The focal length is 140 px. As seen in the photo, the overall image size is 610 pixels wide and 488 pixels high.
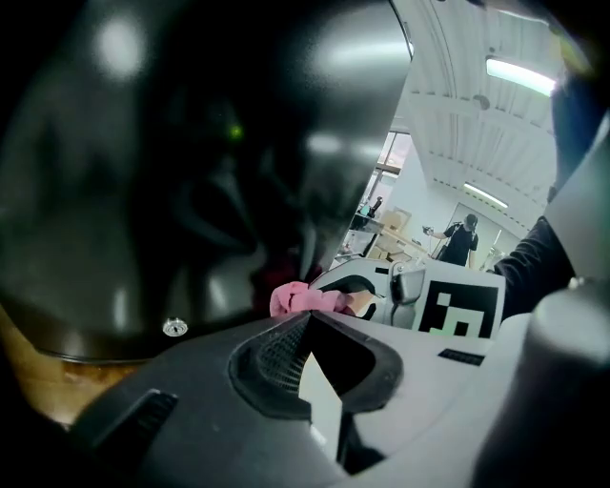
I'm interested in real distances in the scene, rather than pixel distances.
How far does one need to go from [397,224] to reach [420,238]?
94.9 centimetres

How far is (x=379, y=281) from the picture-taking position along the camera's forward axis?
14.3 cm

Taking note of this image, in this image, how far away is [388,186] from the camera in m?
5.149

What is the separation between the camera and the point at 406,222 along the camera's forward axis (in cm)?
451.0

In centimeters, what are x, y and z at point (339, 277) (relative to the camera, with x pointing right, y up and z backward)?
(3.8, -4.5, -16.8)

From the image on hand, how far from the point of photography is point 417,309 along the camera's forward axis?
106 millimetres

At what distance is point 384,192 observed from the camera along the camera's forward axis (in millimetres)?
5273

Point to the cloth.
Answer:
(299, 297)

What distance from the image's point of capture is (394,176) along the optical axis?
4.983 metres

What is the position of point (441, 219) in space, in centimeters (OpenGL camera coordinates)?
(445.0, 69.6, -375.4)

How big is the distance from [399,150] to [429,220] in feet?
10.117

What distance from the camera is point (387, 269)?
0.145 m

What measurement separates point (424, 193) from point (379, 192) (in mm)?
1762

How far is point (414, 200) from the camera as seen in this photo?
14.204ft
